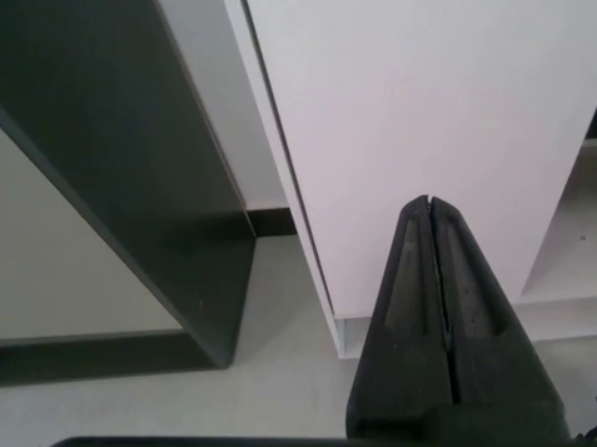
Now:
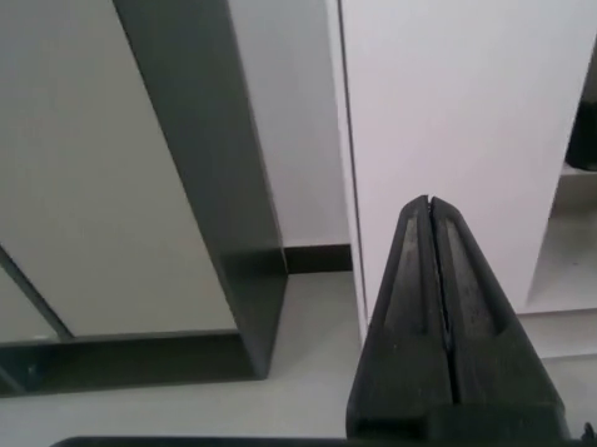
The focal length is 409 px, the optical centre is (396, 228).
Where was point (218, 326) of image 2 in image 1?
[161, 324]
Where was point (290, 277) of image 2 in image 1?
[260, 241]
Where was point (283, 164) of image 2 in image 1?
[234, 117]
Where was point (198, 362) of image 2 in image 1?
[152, 351]
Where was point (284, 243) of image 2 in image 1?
[247, 206]
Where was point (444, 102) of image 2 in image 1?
[415, 65]
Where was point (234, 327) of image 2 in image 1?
[180, 325]
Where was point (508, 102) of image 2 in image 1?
[511, 63]
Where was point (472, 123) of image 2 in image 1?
[457, 94]
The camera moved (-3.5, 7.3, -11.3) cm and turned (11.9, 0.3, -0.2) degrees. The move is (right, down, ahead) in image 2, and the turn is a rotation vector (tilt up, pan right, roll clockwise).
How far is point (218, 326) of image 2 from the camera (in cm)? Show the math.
Same point in image 1: (161, 324)
Lens distortion: small
Without the rotation = (161, 324) rotated by (-11.9, -0.3, 0.2) degrees = (140, 419)
Disparity in y = 419 - 326 = 93 px
Pixels from centre = 419 - 228 = 191 px
Depth = (focal length · move down - pixels from centre · move ahead) / disparity = (409 · 7.3 - 191 · (-11.3)) / 93 = (2985.7 - (-2158.3)) / 93 = 5144 / 93 = 55.3 cm
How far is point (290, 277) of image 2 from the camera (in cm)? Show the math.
Same point in image 1: (260, 241)
Lens distortion: small
Without the rotation = (260, 241) rotated by (-11.9, -0.3, 0.2) degrees = (253, 327)
Disparity in y = 327 - 277 = 50 px
Pixels from centre = 327 - 228 = 99 px
Depth = (focal length · move down - pixels from centre · move ahead) / disparity = (409 · 7.3 - 99 · (-11.3)) / 50 = (2985.7 - (-1118.7)) / 50 = 4104.4 / 50 = 82.1 cm
